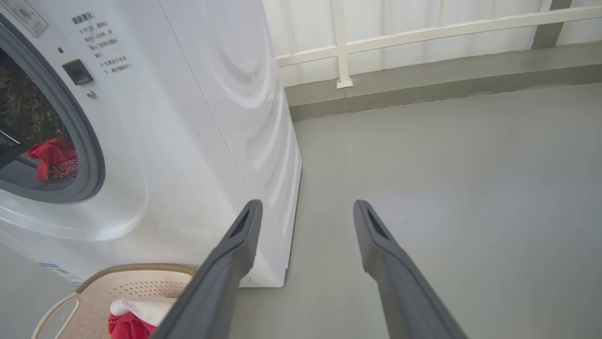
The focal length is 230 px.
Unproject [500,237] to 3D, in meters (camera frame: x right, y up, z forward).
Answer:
(0.439, -0.106, 0.489)

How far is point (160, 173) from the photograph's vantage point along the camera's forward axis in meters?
0.28

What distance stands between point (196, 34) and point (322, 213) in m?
0.50

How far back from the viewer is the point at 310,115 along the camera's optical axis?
1078 millimetres

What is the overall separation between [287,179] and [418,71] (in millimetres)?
902

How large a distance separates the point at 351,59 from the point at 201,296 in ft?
4.26

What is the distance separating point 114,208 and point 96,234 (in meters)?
0.10

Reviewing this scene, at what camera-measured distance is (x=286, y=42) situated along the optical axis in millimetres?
1051

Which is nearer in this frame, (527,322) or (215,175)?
(215,175)

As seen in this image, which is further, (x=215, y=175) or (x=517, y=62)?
(x=517, y=62)

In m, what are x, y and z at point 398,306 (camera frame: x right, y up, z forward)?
(0.027, -0.033, 0.063)

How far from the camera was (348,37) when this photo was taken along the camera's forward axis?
3.344ft

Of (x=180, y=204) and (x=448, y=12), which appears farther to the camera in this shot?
(x=448, y=12)

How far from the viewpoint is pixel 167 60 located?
21.2 centimetres

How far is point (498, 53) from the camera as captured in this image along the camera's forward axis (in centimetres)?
102.5

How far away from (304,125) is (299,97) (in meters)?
0.16

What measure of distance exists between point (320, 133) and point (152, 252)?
749 mm

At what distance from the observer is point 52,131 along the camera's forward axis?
365mm

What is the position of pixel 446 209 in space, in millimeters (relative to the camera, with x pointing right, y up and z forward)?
(366, -51, 571)

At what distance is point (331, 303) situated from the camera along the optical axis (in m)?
0.47

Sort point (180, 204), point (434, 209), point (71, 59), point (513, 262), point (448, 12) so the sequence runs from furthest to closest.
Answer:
point (448, 12) → point (434, 209) → point (513, 262) → point (180, 204) → point (71, 59)

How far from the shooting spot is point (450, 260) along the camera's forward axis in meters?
0.48

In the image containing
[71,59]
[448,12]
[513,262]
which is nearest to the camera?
[71,59]
